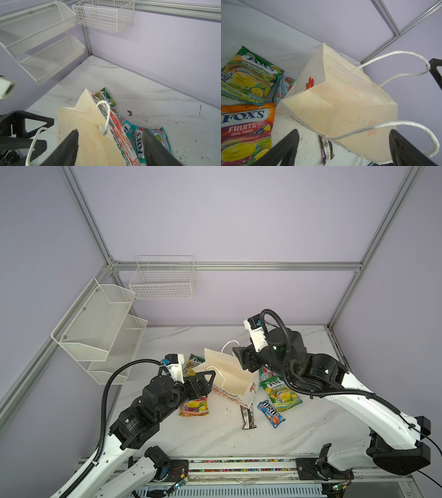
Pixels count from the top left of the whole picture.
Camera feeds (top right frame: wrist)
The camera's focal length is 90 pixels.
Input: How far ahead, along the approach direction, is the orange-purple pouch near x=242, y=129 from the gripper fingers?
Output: 9.2 cm
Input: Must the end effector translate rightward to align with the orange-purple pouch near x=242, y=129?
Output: No
